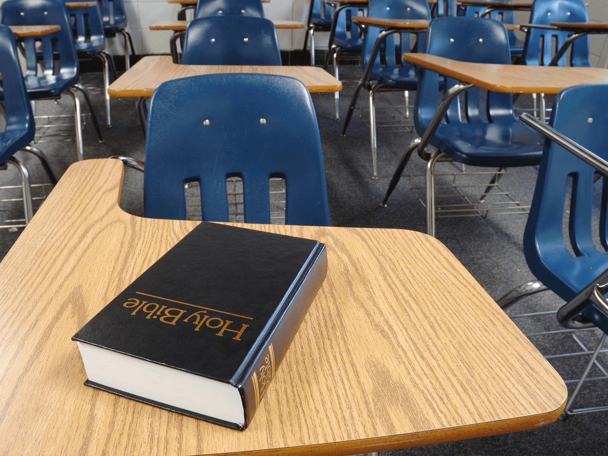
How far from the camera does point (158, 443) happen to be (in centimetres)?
34

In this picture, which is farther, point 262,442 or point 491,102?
point 491,102

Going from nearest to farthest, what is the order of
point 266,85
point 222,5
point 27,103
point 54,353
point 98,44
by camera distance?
point 54,353 → point 266,85 → point 27,103 → point 222,5 → point 98,44

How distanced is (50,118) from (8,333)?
3.72 m

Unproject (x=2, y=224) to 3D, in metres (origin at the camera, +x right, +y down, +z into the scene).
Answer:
(-1.53, -0.02, 2.06)

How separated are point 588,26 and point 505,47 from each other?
106cm

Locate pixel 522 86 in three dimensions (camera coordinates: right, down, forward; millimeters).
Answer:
(756, -489, 1489)

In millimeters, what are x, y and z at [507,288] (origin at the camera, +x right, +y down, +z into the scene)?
(850, 251, 1794)

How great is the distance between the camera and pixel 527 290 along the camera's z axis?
110cm

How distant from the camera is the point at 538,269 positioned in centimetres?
113

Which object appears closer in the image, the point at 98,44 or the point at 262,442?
the point at 262,442

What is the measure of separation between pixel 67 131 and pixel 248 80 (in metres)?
2.89

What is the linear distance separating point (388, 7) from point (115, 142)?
222 centimetres

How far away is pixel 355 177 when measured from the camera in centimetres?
270

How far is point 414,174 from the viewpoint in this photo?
262 cm

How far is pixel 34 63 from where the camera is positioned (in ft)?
8.53

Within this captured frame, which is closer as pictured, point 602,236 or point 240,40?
point 602,236

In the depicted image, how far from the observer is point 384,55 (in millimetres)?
2888

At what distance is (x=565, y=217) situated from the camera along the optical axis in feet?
7.42

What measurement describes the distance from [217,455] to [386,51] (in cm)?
295

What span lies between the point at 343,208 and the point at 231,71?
97 centimetres

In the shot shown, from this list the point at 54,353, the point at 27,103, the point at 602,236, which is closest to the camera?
the point at 54,353

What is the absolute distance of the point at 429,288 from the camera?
1.78 ft
